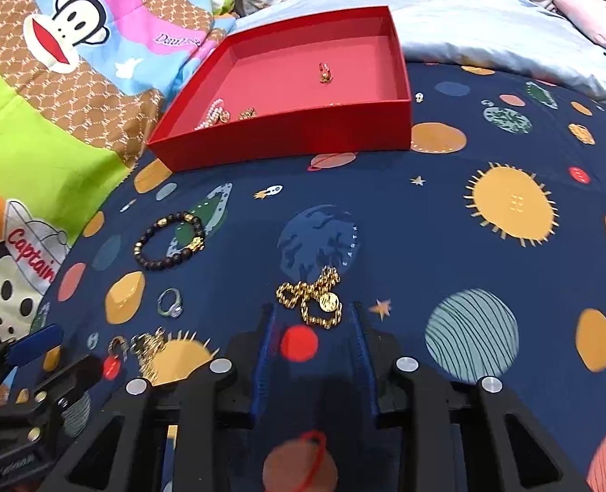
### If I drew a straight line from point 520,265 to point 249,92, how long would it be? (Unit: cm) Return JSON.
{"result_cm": 32.7}

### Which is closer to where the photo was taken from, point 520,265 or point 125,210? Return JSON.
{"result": "point 520,265"}

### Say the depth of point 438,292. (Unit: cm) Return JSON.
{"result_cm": 13.3}

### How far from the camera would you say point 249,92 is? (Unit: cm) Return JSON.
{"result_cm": 30.6}

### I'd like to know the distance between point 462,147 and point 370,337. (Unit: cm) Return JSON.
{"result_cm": 17.6}

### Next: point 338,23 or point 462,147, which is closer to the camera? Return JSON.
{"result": "point 462,147"}

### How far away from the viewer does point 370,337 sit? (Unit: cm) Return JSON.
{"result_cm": 9.3}

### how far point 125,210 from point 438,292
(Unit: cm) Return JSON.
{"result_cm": 29.7}

